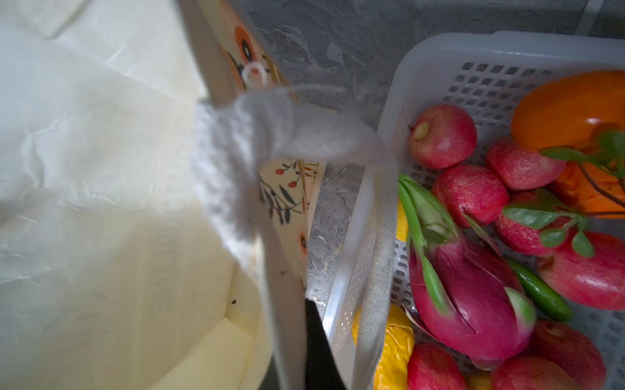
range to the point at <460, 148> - 211 mm.
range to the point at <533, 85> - 180 mm.
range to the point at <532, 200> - 197 mm.
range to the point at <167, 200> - 231 mm.
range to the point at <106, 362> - 193 mm.
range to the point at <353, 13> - 304 mm.
